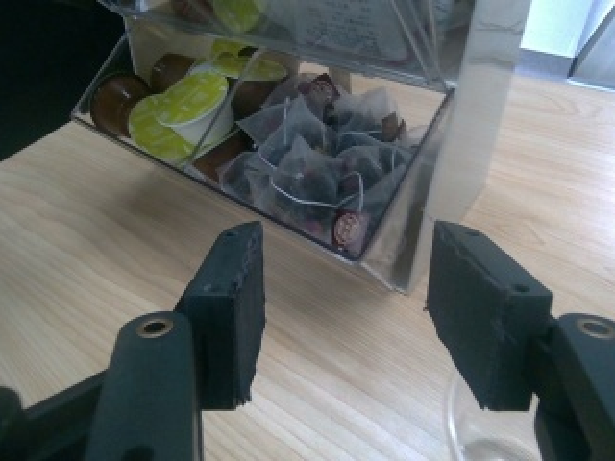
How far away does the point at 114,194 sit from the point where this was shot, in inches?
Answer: 14.5 inches
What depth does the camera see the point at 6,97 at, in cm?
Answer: 99.2 centimeters
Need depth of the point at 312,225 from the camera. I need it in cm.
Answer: 21.7 centimeters
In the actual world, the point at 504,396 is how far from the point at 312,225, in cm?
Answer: 15.0 centimeters
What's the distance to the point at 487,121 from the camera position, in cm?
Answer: 25.1 centimeters
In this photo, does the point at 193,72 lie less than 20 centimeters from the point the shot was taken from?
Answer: No
